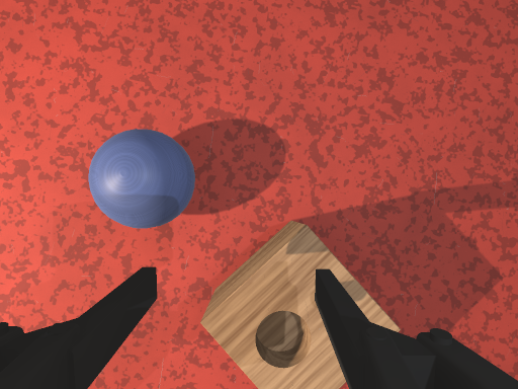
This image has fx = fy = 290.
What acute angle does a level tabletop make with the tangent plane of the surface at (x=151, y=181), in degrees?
26
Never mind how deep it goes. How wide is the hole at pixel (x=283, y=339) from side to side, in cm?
3.1
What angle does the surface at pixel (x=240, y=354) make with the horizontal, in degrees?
0
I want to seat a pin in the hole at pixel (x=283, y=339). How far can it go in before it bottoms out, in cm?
1.9
